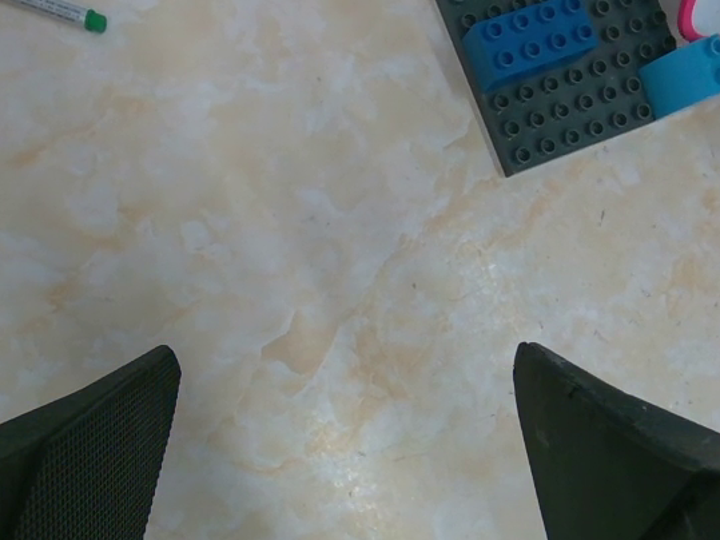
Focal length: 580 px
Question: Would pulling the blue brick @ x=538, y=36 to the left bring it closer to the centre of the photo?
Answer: yes

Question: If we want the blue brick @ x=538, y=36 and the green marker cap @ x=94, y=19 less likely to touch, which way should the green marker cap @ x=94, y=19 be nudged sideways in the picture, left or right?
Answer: left

